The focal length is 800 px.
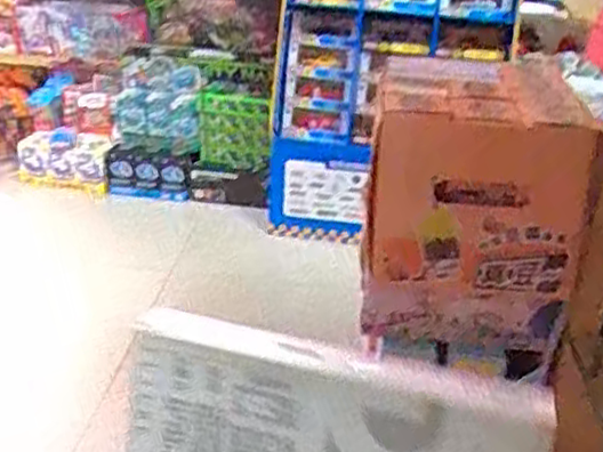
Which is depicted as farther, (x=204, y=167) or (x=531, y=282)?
(x=204, y=167)

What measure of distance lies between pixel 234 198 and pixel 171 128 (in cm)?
25.0

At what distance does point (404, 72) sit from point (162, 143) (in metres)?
1.412

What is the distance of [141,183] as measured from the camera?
2.153m

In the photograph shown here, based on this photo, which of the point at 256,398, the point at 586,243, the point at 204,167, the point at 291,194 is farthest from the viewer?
the point at 204,167

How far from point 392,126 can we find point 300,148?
1294 millimetres

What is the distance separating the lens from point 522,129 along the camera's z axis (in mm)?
675

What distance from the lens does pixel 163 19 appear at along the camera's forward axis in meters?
2.070

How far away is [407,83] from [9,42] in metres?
1.787

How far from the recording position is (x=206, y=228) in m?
2.105

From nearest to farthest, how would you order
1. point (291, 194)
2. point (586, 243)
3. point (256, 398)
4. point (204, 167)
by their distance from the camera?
point (256, 398), point (586, 243), point (291, 194), point (204, 167)

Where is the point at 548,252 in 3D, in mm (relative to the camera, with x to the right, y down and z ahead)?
(223, 24, 721)

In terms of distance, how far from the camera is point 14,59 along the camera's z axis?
2.290 metres

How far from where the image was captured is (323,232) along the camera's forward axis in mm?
1993

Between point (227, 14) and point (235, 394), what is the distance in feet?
5.994

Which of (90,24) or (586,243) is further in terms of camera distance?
(90,24)

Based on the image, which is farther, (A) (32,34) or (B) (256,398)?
(A) (32,34)

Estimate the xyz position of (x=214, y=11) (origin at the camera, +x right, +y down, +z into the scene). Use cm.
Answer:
(-22.7, -55.5, 208.1)

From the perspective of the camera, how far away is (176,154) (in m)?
2.128

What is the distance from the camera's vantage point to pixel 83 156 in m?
2.098

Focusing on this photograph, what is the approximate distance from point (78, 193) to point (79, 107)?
9.08 inches

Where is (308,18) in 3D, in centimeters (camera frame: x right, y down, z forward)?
(1.7, -46.6, 180.4)

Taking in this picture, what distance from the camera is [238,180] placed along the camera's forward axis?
6.962 ft
